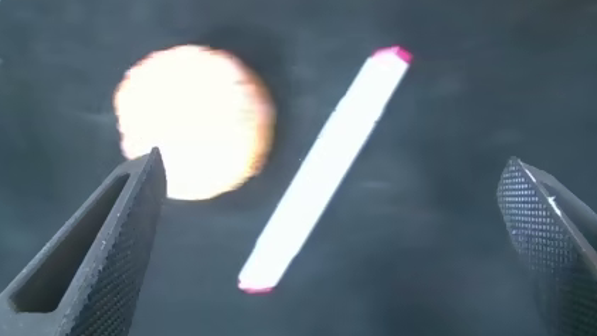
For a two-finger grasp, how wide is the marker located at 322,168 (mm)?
24 mm
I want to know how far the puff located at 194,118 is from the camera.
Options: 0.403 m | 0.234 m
0.234 m
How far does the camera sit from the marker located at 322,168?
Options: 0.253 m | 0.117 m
0.253 m
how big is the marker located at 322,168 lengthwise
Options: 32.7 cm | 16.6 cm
16.6 cm
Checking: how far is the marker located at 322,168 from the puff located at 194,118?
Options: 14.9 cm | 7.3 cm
7.3 cm
